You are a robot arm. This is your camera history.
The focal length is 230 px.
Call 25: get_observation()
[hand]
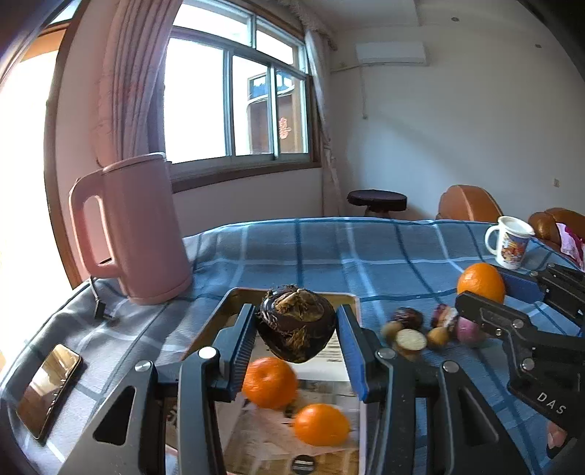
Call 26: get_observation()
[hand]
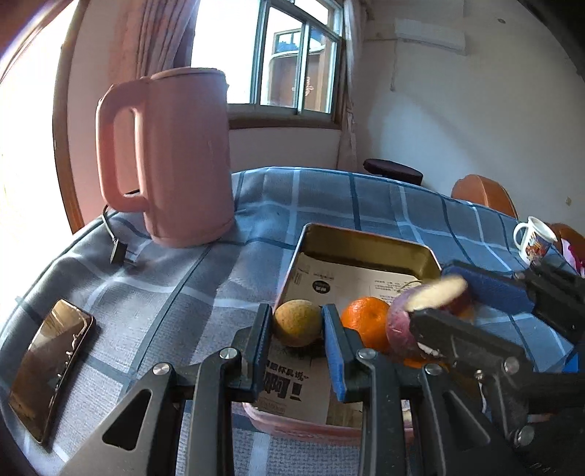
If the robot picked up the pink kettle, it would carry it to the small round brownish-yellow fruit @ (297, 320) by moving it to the right in the frame.
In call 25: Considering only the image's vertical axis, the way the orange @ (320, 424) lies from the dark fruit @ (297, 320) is down.
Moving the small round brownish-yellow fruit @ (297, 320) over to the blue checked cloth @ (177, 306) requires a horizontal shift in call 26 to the left.
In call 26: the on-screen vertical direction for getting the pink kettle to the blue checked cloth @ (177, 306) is down
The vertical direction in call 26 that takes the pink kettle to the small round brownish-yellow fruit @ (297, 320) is down.
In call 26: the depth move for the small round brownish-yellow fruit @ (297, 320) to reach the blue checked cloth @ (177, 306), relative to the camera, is farther
